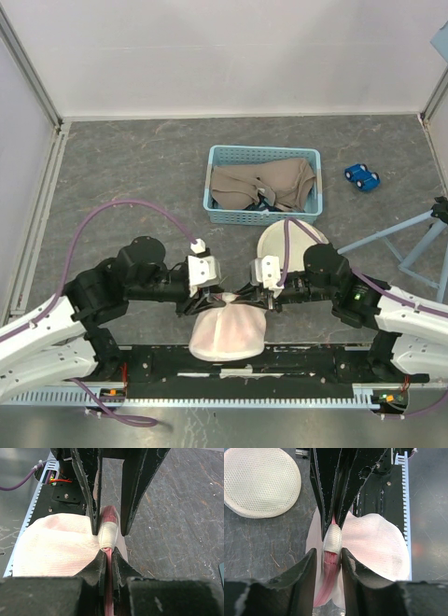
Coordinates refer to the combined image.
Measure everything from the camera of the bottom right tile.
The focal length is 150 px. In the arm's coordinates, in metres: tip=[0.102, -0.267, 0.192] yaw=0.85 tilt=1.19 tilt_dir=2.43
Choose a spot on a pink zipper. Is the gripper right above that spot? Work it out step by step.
Pink zipper: at (330, 567)
Where the gripper would land: (328, 551)
Offset right in the picture ≈ 0.002 m
Offset up in the picture ≈ -0.017 m
Picture right, in the arm's axes = (cos(yaw), sin(yaw)) = (cos(0.85), sin(0.85)) = (0.660, 0.751)
Picture up, in the arm's axes = (-sin(yaw), cos(yaw)) = (-0.751, 0.660)
Move = offset right × picture right + offset up × picture up = 0.002 × (0.660, 0.751) + (-0.017) × (-0.751, 0.660) = (0.014, -0.010) m
New position = tip + move = (0.102, -0.267) + (0.014, -0.010) = (0.116, -0.277) m
Length of the move = √(0.014² + (-0.010)²) = 0.017 m
Lined up (within 0.02 m)? 0.017 < 0.02, so yes
